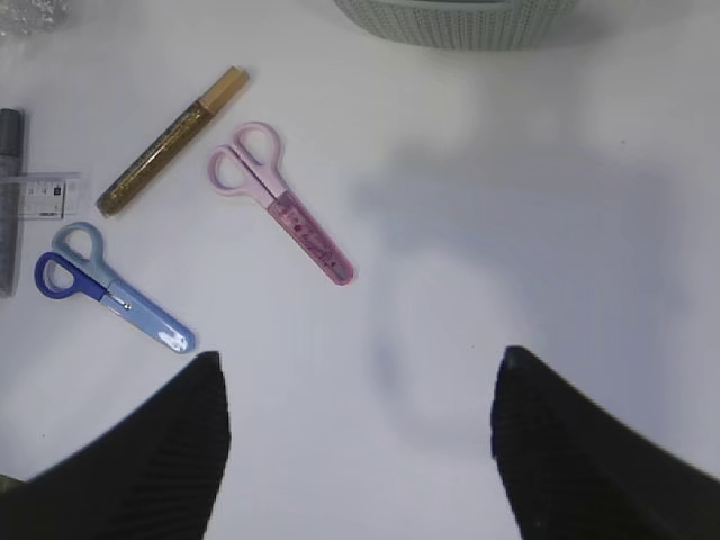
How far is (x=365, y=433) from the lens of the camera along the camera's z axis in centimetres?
32.7

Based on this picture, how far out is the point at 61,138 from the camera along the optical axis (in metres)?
0.39

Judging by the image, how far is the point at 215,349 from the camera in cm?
35.1

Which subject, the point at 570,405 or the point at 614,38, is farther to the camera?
the point at 614,38

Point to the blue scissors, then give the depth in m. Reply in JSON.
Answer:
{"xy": [107, 297], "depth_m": 0.362}

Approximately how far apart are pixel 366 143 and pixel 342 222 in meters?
0.05

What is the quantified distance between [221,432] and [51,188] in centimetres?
33.8

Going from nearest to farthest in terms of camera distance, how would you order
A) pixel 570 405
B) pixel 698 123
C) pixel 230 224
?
pixel 570 405, pixel 698 123, pixel 230 224

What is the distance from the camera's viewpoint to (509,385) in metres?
0.11

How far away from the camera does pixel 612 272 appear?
0.31 meters

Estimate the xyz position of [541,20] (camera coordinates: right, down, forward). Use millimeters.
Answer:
(89, -112, 274)

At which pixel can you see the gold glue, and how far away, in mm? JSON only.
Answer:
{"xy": [174, 140], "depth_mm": 358}

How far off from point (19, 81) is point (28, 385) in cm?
21.4

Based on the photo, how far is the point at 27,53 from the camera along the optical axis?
0.40 meters

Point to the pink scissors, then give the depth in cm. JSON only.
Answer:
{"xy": [282, 203], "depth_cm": 34.6}

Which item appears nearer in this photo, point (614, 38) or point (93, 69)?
point (614, 38)

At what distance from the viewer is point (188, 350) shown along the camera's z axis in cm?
35.2

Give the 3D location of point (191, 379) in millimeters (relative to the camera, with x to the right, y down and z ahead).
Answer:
(-31, 24, 101)

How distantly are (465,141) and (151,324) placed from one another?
0.23 m

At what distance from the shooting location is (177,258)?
36.2 centimetres
